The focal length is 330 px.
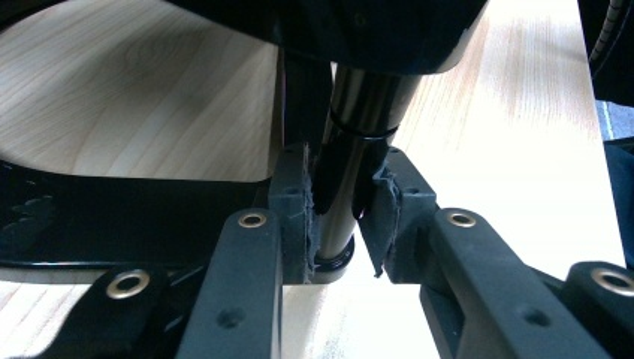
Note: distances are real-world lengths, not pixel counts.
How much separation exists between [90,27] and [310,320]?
0.729ft

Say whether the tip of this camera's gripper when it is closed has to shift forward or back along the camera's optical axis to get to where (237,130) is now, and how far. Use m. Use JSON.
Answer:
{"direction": "forward", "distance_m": 0.058}

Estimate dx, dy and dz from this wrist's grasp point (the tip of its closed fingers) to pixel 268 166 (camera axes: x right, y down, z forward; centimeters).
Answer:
(-3.4, -0.8, 4.9)

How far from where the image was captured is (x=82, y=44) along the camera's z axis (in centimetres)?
19.5

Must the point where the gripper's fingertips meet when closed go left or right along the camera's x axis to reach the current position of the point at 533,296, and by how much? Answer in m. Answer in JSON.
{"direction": "right", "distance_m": 0.026}

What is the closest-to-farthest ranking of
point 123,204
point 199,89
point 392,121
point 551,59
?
point 392,121 → point 123,204 → point 199,89 → point 551,59

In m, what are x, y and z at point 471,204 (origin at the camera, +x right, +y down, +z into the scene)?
(0.077, 0.012, 0.162)

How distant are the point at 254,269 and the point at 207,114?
0.439 feet

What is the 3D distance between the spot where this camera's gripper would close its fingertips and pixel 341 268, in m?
0.034

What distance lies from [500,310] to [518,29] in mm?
313

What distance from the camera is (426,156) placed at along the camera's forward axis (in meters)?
0.176

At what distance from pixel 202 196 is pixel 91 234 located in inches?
1.55

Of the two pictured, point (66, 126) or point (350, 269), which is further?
point (66, 126)

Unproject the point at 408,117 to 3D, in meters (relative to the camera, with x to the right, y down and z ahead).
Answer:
(0.055, -0.037, 0.193)

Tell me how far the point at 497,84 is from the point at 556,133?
0.051 metres

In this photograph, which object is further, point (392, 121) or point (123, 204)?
point (123, 204)

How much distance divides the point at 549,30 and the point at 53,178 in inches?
14.92

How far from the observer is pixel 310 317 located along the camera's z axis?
0.121 meters

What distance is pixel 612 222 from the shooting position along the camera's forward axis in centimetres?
16.9

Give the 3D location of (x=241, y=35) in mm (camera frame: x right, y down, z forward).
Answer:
(-52, -99, 221)

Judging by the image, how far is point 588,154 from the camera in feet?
0.648

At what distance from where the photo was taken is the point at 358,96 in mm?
73

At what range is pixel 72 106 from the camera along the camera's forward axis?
16.5cm

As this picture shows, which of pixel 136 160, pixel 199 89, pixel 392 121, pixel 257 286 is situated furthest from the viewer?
pixel 199 89

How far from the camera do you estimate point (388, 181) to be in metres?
0.087

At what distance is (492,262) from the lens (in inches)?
2.41

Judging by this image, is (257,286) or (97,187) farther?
(97,187)
